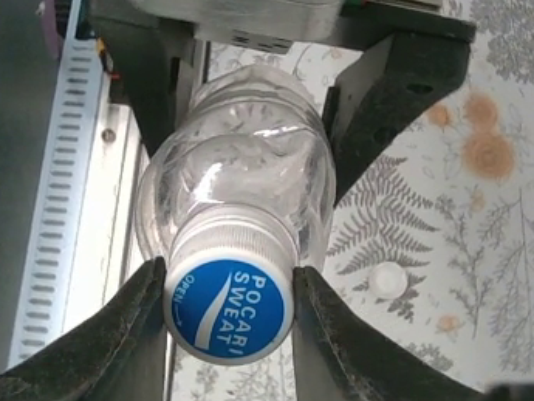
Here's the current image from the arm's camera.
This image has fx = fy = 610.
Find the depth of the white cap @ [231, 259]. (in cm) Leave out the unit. 13.3
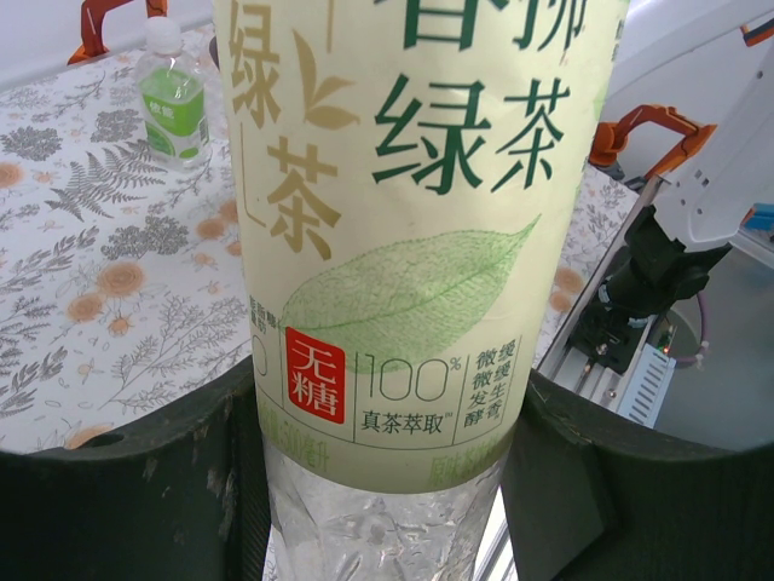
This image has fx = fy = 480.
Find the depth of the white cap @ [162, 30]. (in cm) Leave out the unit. 45.0
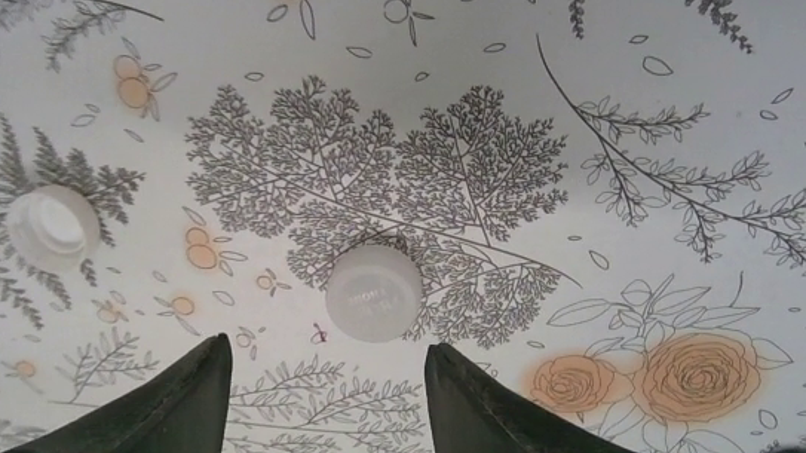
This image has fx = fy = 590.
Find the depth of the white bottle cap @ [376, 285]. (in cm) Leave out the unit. 19.3
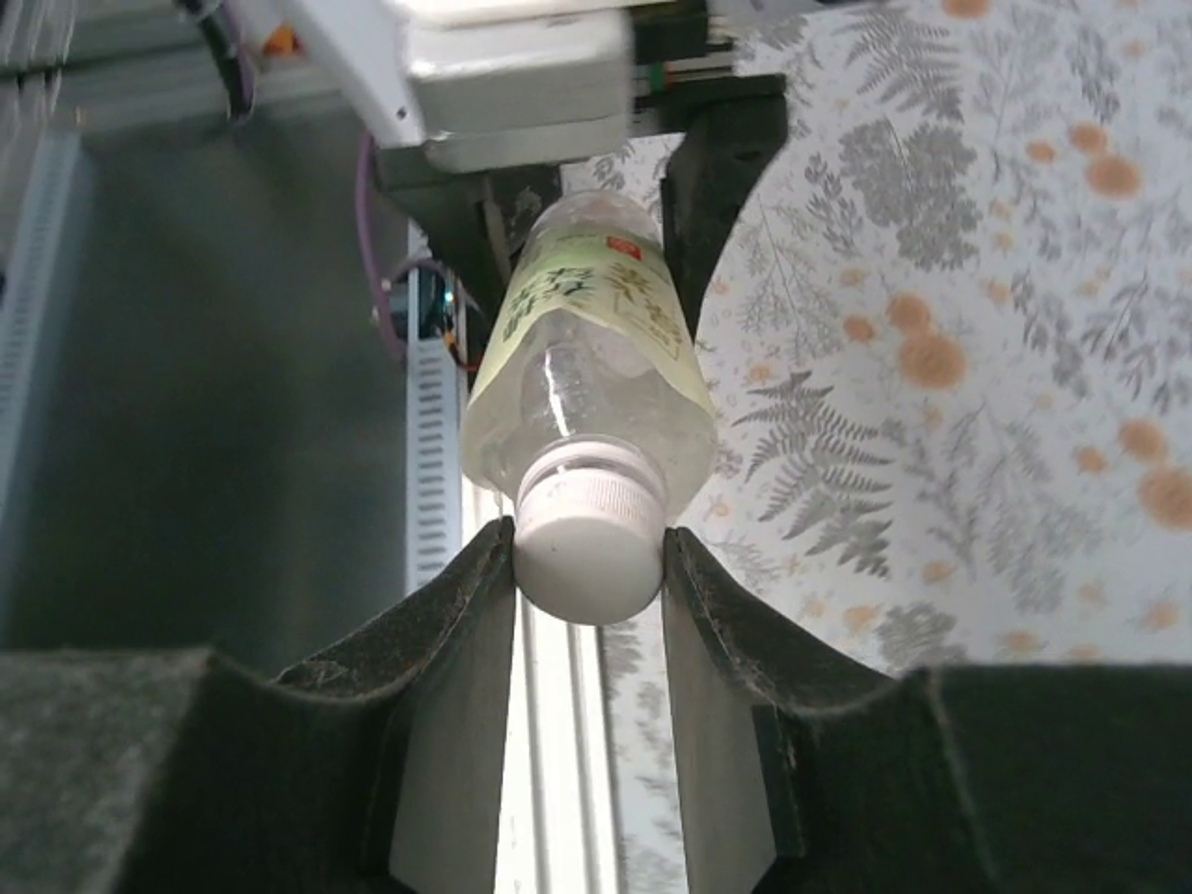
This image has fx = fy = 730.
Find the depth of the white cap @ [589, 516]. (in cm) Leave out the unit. 13.1
